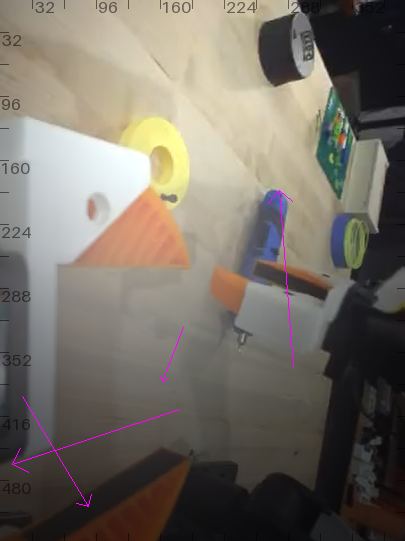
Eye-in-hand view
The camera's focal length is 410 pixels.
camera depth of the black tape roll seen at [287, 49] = 0.542 m
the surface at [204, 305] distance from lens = 0.499 m
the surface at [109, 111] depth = 0.356 m
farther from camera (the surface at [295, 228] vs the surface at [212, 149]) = the surface at [295, 228]
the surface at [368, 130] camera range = 2.185 m
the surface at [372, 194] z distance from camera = 0.890 m
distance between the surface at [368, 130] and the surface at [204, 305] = 2.060 m
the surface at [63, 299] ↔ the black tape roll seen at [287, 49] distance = 0.442 m
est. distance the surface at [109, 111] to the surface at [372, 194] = 0.699 m
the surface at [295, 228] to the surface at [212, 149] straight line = 0.271 m
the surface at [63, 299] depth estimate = 0.334 m
